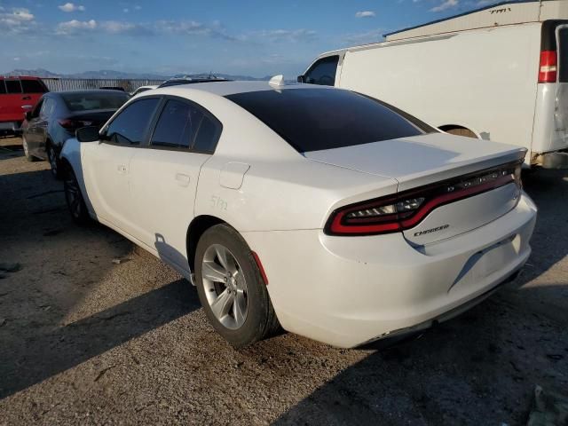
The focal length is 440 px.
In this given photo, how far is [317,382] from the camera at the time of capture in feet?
7.64

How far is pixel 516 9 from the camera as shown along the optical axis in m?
20.4

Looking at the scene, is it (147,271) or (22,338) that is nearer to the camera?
(22,338)

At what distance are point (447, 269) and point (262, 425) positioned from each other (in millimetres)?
1131

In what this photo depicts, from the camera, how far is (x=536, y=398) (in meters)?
2.07

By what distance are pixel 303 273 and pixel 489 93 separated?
15.1ft

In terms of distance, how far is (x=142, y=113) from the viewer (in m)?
3.65

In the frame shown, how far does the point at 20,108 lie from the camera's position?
483 inches

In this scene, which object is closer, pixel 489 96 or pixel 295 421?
pixel 295 421

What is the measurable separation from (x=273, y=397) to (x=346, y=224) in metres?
1.01

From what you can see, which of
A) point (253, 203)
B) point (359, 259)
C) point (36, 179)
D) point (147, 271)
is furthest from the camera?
point (36, 179)

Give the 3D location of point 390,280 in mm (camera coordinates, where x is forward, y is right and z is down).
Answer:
(1898, 464, 291)

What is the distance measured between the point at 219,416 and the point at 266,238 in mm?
893

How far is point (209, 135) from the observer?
2.81 m

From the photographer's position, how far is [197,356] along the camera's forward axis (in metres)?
2.60

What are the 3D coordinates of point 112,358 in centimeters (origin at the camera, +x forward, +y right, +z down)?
(260, -102, 87)

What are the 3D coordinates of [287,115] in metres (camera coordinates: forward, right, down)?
(2.78, 0.02, -0.62)

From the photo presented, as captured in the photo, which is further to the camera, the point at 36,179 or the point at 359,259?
the point at 36,179

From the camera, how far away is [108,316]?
10.2 ft

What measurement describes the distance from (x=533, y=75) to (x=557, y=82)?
0.26 meters

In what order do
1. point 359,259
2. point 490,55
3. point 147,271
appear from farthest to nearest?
point 490,55
point 147,271
point 359,259

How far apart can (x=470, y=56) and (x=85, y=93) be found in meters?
6.47

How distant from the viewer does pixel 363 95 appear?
3.60 metres
